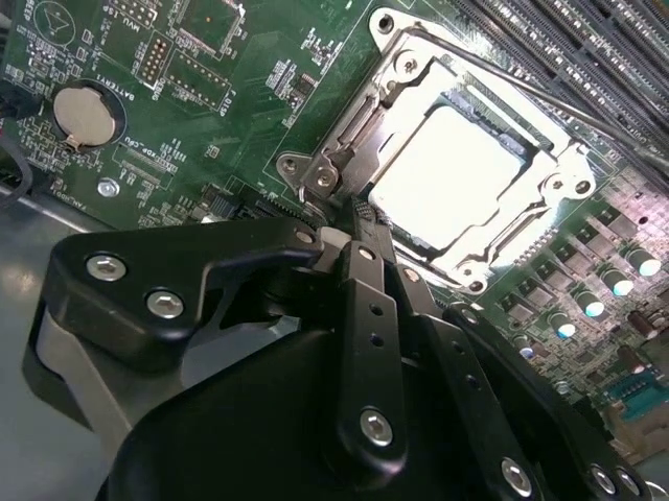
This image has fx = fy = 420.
Question: Give the depth of the coin battery at (84,113) relative to the camera. Report lengths in cm.
Answer: 13.6 cm

Question: From the camera's point of view, which is nearer: the cpu cover at (355,125) or the point at (120,254)?
Answer: the point at (120,254)

Question: How far would I have to move to get from the coin battery at (84,113) to the point at (560,247) in a straight line in cm?
Answer: 18.4 cm

Question: Does the point at (614,398) sit beyond the 50 cm mark from the camera? Answer yes or no.
Answer: no

Question: Quick one: depth of the point at (560,247) in cm?
Answer: 16.8 cm

Question: Please estimate how far the point at (210,166) lies from the cpu cover at (355,125). Report lengths in cm.
Answer: 5.5 cm

Question: Please tell me the depth of the point at (210,166) as seen from the camera. Report lengths in cm.
Answer: 15.2 cm

Question: What's the depth of the point at (97,208) in this frame in cm?
Answer: 16.1 cm

